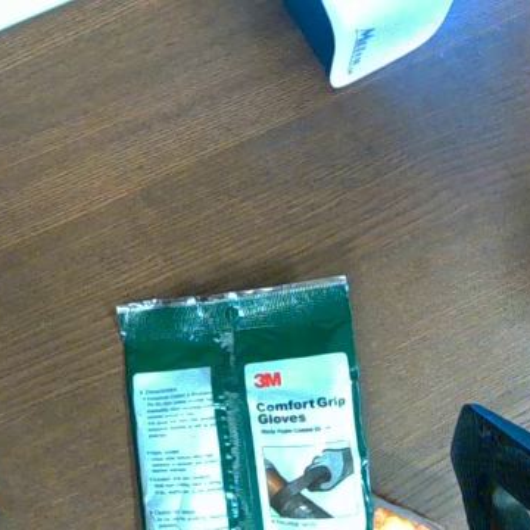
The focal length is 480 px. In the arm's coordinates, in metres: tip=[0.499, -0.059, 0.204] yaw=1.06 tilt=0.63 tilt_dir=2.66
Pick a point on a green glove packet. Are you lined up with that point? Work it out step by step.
Green glove packet: pixel (242, 404)
Where the gripper would land if lowered vertically: (224, 378)
Offset right in the picture ≈ 0.010 m
Offset up in the picture ≈ -0.014 m
Picture right, in the arm's axes = (cos(yaw), sin(yaw)) = (cos(1.06), sin(1.06)) = (0.489, 0.872)
Picture up, in the arm's axes = (-sin(yaw), cos(yaw)) = (-0.872, 0.489)
Move = offset right × picture right + offset up × picture up = 0.010 × (0.489, 0.872) + (-0.014) × (-0.872, 0.489) = (0.017, 0.002) m
Target = tip + move = (0.499, -0.059) + (0.017, 0.002) = (0.516, -0.057) m
Length of the move = √(0.017² + 0.002²) = 0.017 m
Lined up (within 0.02 m)? 0.017 < 0.02, so yes
